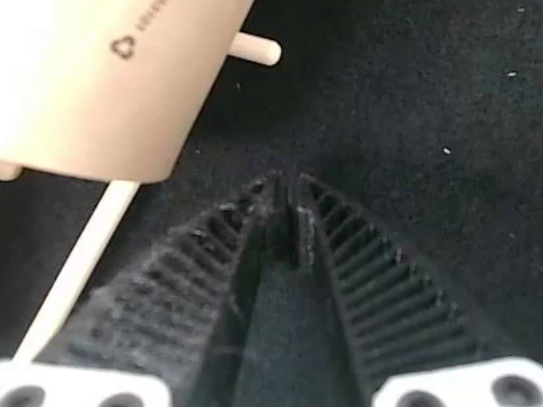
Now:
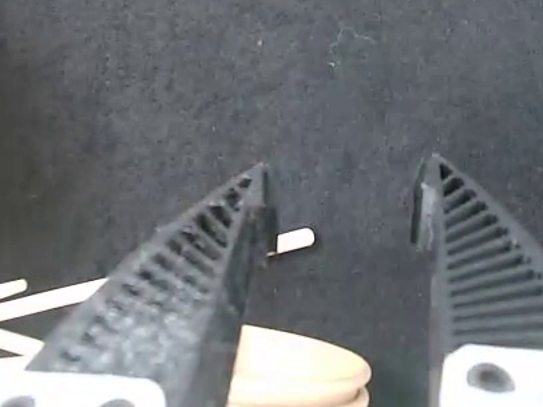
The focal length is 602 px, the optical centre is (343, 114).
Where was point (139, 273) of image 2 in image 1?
on the gripper
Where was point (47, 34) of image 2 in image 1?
out of view
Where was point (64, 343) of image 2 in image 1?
on the gripper
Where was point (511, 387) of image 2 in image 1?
on the gripper
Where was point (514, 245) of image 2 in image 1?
on the gripper
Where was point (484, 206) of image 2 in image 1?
on the gripper
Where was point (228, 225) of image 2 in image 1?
on the gripper
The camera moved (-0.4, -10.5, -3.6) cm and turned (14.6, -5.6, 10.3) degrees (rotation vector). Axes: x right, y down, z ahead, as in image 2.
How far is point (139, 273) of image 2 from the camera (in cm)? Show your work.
In image 1: it moves with the camera, so can't triangulate
Depth by eye ≈ 9.8 cm
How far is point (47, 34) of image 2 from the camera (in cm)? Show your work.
In image 1: out of view, so can't triangulate
Depth by eye ≈ 22.7 cm
